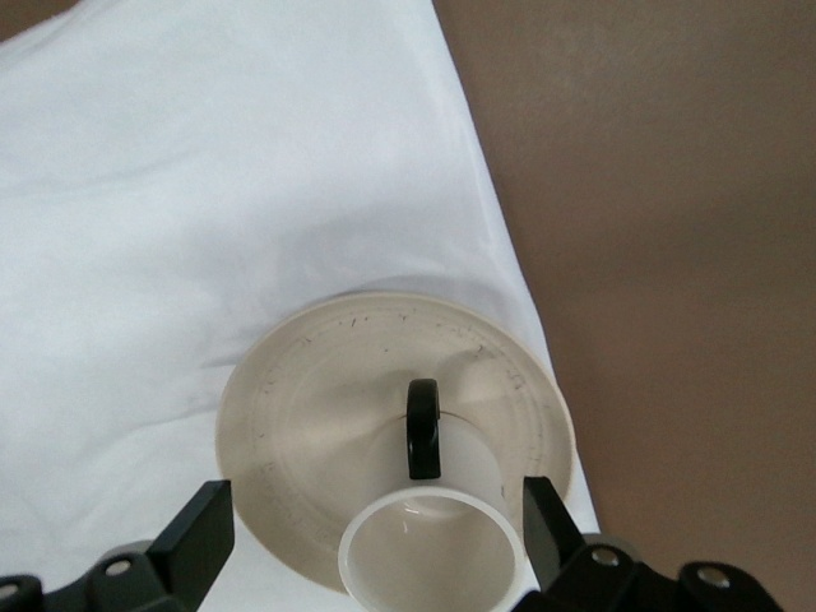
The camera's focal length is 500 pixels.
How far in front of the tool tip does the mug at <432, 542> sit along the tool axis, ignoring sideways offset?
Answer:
15 centimetres
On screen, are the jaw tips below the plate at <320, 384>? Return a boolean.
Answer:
true
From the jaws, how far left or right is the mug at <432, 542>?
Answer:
3 centimetres right
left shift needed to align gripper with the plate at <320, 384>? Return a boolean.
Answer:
true
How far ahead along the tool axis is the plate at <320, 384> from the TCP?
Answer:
16 centimetres
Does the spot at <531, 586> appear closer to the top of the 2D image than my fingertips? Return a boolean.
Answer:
false
